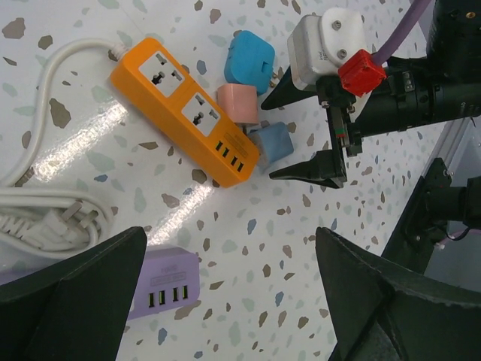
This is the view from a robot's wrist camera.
Seen through the front of a slide of this image, which side holds the orange power strip, right or left?
Answer:
Left.
If you flipped this picture across its vertical axis, on which side of the orange power strip would the pink block at pixel [236, 98] be: right or left?
Answer:
Left.
